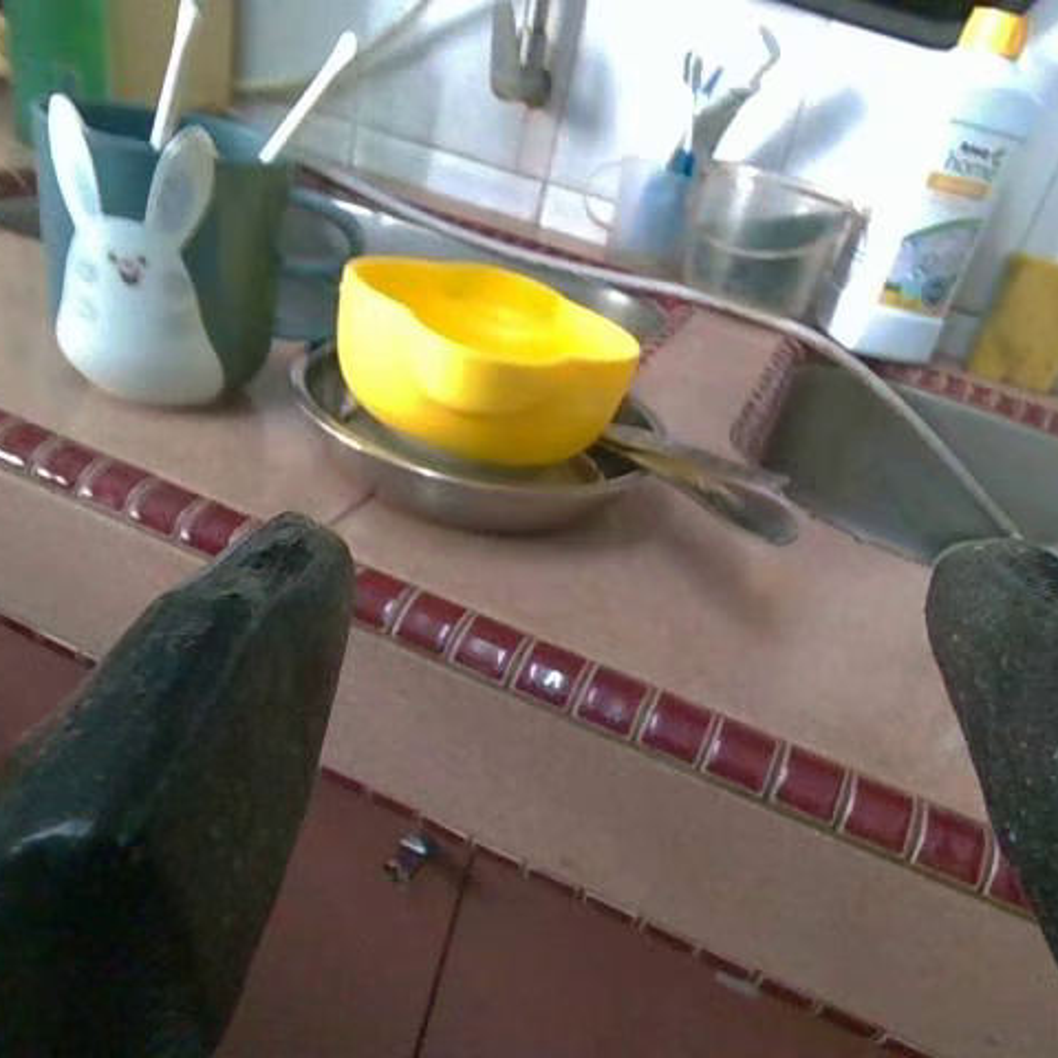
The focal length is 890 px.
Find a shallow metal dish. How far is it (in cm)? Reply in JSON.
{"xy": [448, 490], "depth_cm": 28.6}
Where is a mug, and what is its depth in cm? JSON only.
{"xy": [175, 340], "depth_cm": 30.8}
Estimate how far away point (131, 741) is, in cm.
5.8
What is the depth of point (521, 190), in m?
0.782
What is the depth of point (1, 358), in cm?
33.6
